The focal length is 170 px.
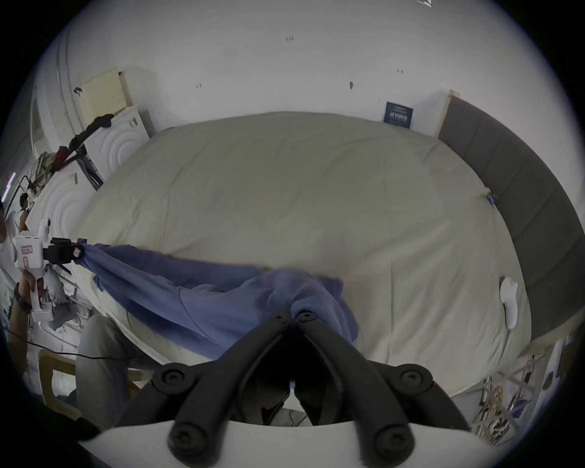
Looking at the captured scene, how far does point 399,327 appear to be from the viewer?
0.213 metres

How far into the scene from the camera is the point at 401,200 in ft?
1.194

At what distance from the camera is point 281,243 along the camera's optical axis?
316mm

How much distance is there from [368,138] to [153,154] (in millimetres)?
1048

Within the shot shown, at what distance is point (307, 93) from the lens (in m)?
0.785

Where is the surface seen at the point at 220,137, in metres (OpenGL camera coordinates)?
(-0.317, 0.424, -0.643)

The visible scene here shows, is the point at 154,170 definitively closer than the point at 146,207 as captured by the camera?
No

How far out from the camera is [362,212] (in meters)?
0.349

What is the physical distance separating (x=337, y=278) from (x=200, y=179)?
46.4 centimetres

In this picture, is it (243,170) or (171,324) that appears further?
(243,170)

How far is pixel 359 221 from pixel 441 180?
37.7cm

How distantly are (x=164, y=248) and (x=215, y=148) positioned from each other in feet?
1.455

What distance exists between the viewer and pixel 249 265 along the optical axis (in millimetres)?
293

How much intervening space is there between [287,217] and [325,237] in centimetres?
8.9

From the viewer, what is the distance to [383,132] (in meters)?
0.636

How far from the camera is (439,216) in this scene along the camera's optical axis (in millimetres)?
327

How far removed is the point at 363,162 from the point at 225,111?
3.341 ft

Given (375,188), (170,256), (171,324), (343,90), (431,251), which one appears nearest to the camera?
(171,324)

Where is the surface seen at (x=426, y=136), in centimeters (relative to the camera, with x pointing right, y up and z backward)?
(73.4, 53.9, -66.2)

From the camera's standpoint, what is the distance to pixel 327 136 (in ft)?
1.910

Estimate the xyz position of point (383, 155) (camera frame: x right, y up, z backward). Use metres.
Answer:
(0.303, 0.260, -0.486)

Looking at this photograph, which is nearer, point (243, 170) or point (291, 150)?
point (243, 170)

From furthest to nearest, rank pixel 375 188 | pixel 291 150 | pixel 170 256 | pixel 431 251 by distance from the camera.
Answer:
pixel 291 150, pixel 375 188, pixel 170 256, pixel 431 251
